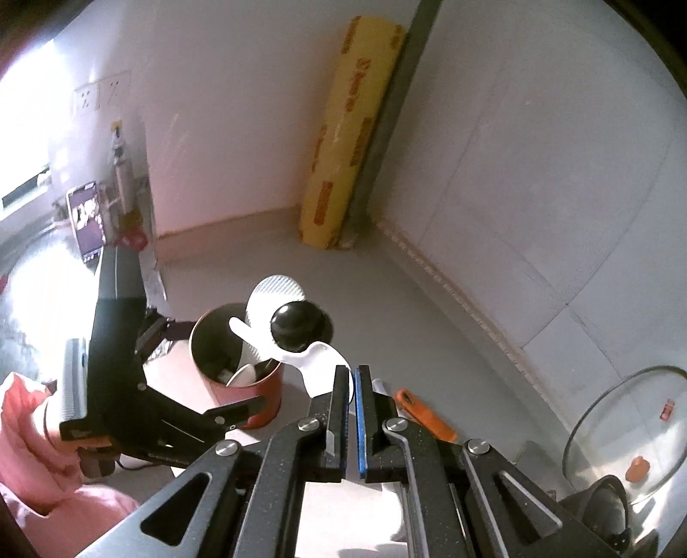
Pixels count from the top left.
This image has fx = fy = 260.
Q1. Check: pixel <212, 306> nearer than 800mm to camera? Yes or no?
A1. Yes

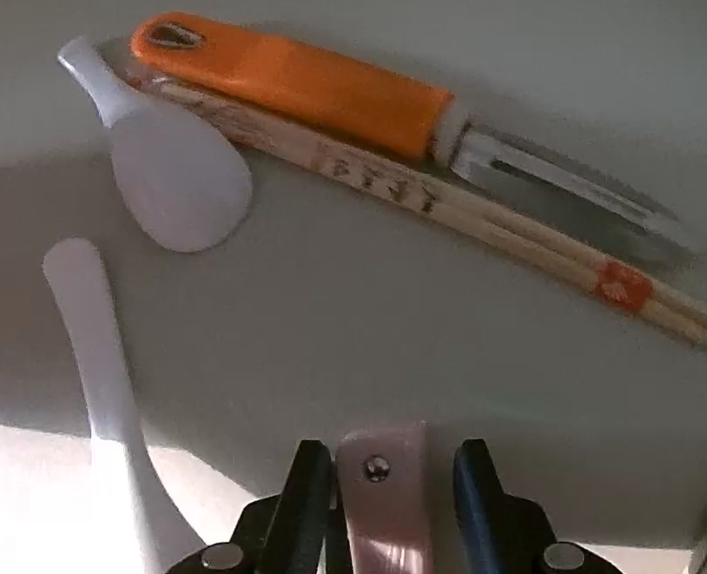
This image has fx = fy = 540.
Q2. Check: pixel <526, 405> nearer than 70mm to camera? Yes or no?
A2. No

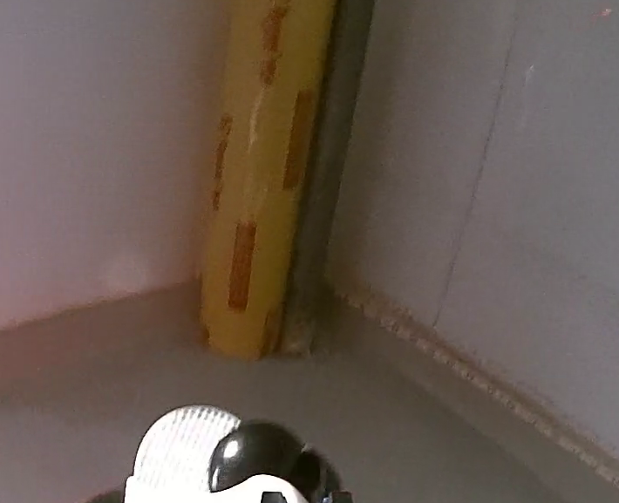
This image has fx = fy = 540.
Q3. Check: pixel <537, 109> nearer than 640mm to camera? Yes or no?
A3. Yes

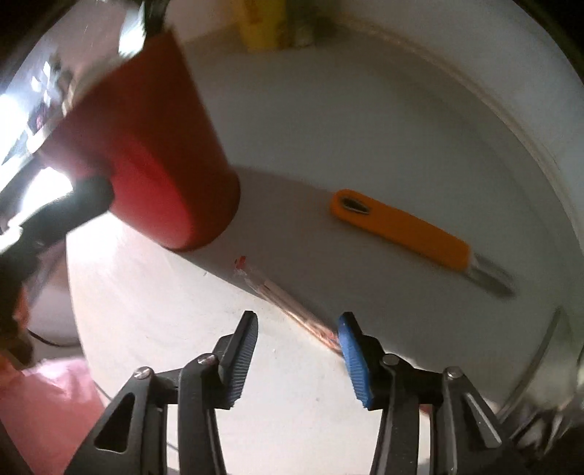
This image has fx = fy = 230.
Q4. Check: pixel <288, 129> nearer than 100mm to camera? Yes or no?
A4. No

